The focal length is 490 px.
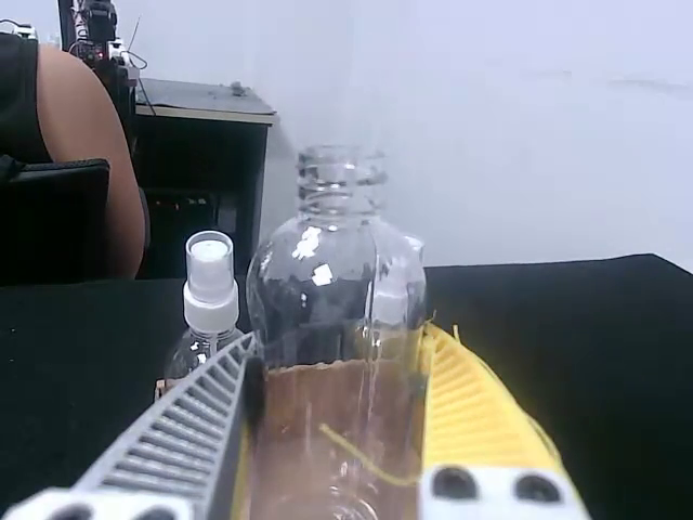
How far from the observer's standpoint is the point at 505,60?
0.982m

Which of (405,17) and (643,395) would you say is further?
(405,17)

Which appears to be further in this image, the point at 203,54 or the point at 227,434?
the point at 203,54

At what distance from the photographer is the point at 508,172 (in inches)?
38.48

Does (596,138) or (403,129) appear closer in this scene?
(596,138)

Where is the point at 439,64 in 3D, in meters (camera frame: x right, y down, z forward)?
(0.254, -0.461, 1.204)

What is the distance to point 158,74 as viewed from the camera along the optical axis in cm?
198.4

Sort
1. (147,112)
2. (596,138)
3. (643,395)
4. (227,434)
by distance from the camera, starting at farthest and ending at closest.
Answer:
(147,112) > (596,138) > (643,395) > (227,434)

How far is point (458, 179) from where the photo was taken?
3.735ft

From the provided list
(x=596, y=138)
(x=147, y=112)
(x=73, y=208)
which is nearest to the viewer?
(x=73, y=208)

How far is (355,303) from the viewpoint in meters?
0.101

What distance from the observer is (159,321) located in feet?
1.331

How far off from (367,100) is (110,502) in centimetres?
162.7

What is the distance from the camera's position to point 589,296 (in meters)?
0.562

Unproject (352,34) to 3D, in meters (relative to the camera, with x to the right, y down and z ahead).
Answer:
(0.064, -0.796, 1.794)

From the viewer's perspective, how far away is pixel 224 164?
6.066 ft

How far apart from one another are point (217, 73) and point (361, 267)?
207.4 cm

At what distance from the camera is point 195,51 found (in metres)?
1.950

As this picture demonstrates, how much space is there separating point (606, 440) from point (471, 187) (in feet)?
2.616

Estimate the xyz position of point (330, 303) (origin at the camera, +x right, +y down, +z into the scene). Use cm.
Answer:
(-0.1, 1.0, 10.1)

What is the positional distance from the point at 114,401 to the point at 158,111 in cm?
152.3

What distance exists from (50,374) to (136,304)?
0.334ft

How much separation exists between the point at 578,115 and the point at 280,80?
1390 mm
